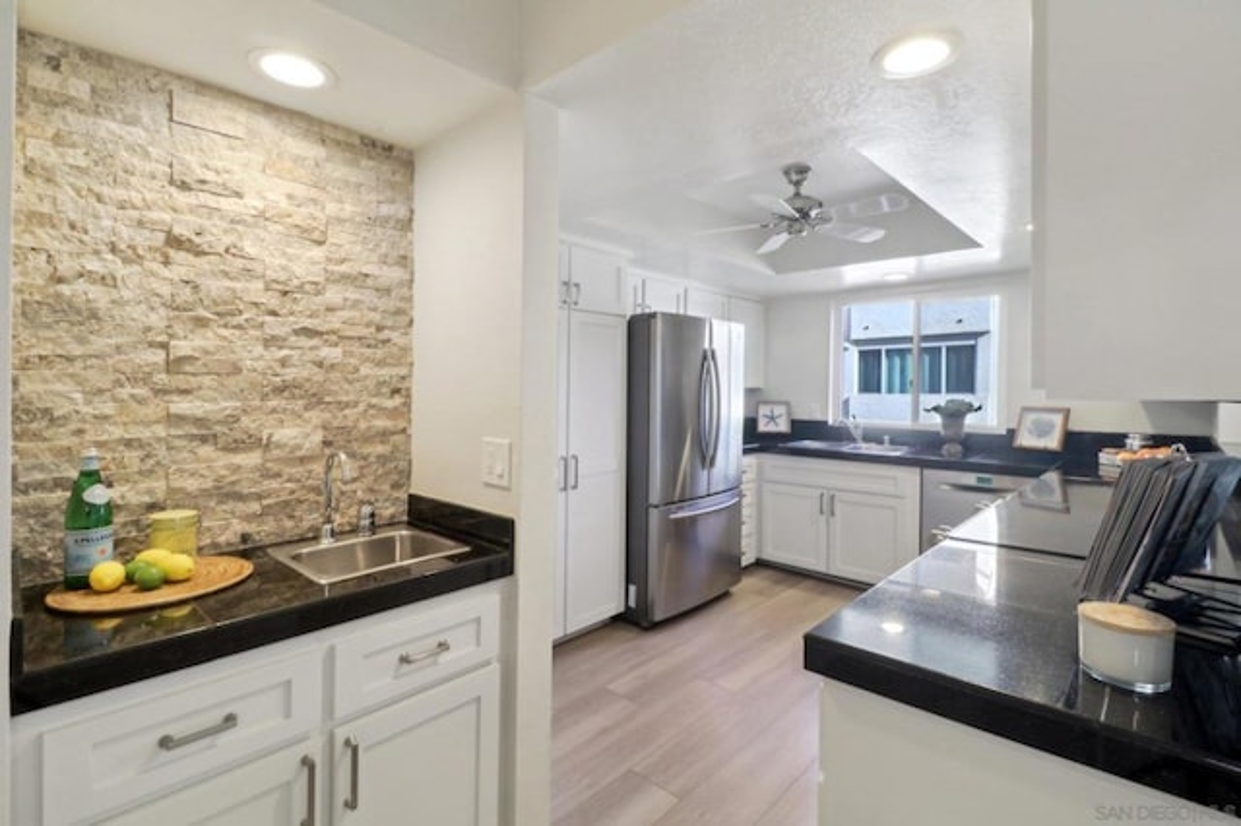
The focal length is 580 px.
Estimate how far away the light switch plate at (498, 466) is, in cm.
162.7
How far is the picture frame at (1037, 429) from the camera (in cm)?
373.4
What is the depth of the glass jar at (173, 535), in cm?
141.1
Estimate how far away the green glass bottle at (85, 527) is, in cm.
127.1
